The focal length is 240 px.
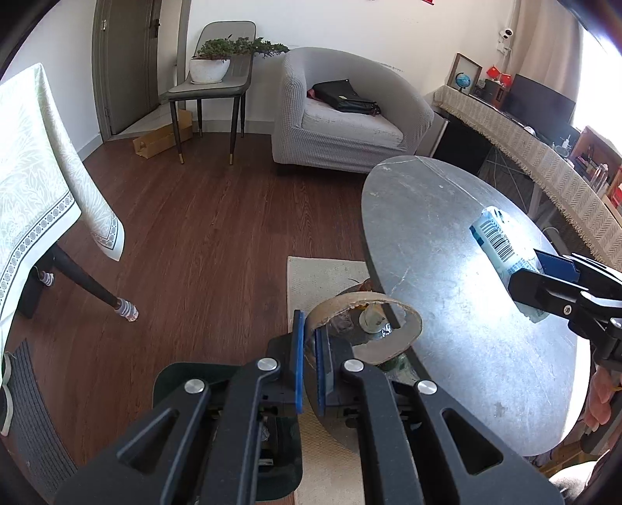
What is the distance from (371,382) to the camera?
0.223 ft

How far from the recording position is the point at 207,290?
2.298ft

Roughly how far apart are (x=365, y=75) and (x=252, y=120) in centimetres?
79.4

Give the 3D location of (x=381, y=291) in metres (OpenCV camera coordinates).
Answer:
(0.052, 0.025, 0.165)

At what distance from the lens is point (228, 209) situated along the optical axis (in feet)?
3.10

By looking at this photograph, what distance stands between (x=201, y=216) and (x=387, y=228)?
2.836 feet

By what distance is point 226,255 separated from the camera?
2.622ft

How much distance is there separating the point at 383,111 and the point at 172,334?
1367mm

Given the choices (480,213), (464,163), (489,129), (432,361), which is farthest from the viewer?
(464,163)

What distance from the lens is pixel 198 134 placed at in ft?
4.57

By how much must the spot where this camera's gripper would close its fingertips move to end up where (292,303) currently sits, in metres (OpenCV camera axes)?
(-0.050, 0.107, 0.594)

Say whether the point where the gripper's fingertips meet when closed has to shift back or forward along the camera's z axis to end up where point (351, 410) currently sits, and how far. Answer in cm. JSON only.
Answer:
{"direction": "back", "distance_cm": 6.7}

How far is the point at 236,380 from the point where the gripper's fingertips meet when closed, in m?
0.07

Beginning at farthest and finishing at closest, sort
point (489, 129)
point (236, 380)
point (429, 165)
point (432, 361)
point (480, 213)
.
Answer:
point (489, 129)
point (429, 165)
point (480, 213)
point (432, 361)
point (236, 380)

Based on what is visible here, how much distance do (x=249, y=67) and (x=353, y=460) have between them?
5.769 feet

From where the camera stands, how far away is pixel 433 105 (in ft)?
4.22

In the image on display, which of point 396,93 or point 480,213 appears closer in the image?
point 480,213

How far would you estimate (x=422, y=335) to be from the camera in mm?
144

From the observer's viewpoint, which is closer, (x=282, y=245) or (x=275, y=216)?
(x=282, y=245)

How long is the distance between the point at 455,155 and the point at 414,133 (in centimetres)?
66.0

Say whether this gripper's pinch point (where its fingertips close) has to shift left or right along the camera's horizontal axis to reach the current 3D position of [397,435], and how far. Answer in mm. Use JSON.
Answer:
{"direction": "right", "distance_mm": 23}

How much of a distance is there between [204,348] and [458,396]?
2.061 feet

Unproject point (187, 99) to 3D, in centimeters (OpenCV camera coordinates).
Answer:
(-58.4, -76.0, 84.9)

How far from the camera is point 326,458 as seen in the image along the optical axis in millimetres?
441

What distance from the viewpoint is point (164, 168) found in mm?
1087

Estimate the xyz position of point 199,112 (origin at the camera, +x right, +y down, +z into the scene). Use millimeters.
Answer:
(-704, -932, 1216)

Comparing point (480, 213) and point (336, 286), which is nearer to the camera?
point (480, 213)
